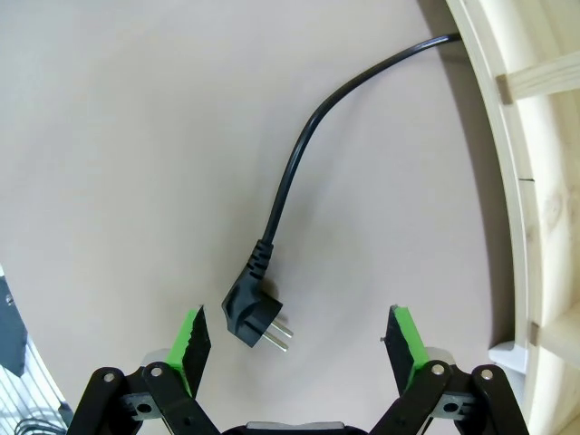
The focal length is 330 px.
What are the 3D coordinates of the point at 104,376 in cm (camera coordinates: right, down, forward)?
(-6.0, 4.9, 8.7)

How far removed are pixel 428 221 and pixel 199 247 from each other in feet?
0.556

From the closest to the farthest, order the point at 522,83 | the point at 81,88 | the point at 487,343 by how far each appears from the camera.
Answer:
the point at 522,83 < the point at 81,88 < the point at 487,343

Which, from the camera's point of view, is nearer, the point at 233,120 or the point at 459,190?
the point at 233,120

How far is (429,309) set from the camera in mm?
248

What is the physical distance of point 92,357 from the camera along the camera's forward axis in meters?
0.215

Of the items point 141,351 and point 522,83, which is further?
point 141,351

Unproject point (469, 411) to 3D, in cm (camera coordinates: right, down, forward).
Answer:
(5.8, 6.0, 8.3)

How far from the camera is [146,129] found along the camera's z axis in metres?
0.203

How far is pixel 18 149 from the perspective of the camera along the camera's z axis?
0.189 m

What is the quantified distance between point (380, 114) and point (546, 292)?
7.16 inches

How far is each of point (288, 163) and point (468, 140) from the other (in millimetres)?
150

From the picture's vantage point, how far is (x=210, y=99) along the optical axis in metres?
0.207

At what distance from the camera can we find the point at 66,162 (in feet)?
0.647

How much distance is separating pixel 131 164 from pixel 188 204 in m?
0.049

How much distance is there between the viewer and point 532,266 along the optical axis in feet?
0.627

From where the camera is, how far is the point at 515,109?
0.168 m
